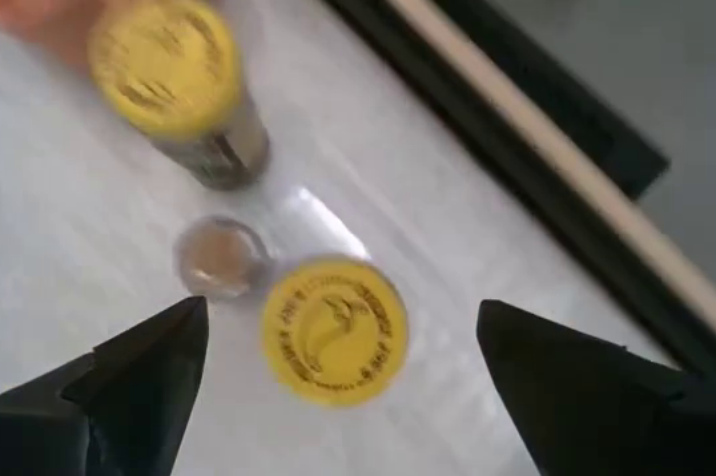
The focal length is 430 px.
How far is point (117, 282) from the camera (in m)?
0.25
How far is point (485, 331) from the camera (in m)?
0.10
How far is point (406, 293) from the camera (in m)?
0.24
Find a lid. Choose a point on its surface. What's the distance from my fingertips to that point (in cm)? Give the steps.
Where the fingertips would meet: at (347, 314), depth ≈ 10.9 cm
Lid: at (164, 57), depth ≈ 14.1 cm
Forward = object depth - fingertip depth = 14.1 - 10.9 = 3.2 cm
Right of the fingertips ≈ -5.7 cm
Down from the fingertips ≈ -7.9 cm
Total distance = sqrt(forward^2 + right^2 + down^2) = sqrt(3.2^2 + (-5.7)^2 + (-7.9)^2) = 10.3 cm
